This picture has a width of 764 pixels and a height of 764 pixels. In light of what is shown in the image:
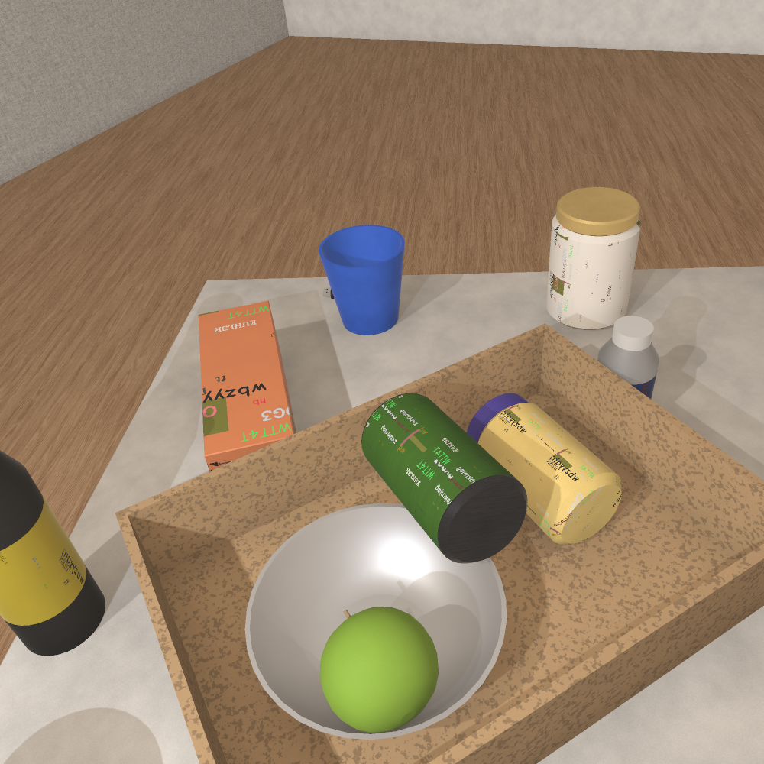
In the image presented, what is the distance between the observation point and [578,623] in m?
0.470

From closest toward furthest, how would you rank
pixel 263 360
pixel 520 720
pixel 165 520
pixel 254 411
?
pixel 520 720
pixel 165 520
pixel 254 411
pixel 263 360

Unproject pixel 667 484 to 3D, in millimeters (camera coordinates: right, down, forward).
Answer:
(219, 79, 535)

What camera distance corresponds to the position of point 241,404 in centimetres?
56.9

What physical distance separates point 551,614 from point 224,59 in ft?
13.091

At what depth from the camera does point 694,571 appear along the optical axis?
491 mm

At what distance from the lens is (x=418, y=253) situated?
2125mm

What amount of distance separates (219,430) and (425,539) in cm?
18.2

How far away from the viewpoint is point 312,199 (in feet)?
8.130

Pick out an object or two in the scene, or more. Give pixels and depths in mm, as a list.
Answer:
- can [444,478]: 430 mm

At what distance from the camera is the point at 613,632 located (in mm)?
462

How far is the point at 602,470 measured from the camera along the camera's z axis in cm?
48.7

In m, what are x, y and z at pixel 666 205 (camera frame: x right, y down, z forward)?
(0.904, -0.559, 2.211)

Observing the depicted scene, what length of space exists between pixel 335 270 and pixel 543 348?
21.9 cm

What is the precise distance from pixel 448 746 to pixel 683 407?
0.364 m

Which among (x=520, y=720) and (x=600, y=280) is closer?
(x=520, y=720)

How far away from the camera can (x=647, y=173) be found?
240.0cm

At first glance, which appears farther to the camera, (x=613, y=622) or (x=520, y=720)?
(x=613, y=622)
